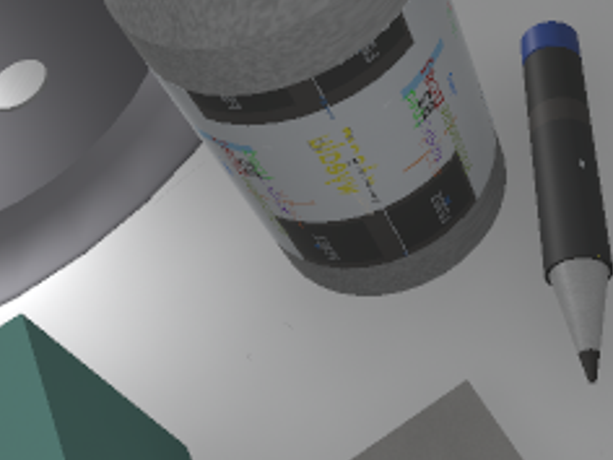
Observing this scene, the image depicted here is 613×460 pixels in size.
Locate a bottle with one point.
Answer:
[289,3]

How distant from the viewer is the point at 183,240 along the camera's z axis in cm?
30.1

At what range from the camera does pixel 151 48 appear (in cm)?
20.0

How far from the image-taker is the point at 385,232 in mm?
242

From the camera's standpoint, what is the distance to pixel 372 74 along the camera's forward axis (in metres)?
0.203

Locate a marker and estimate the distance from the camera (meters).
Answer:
(567, 185), 0.243 meters

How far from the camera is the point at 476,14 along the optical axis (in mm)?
309

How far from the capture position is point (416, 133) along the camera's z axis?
222 millimetres

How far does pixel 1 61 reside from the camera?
37.3 cm
